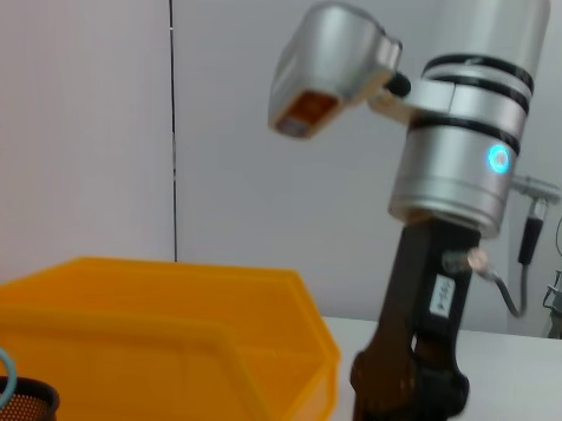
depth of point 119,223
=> The depth is 78.0 centimeters.
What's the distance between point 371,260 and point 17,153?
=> Somewhere around 41.0 centimeters.
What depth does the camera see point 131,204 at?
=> Approximately 80.3 centimeters.
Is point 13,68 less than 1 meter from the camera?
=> yes
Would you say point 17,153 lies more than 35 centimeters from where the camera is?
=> yes
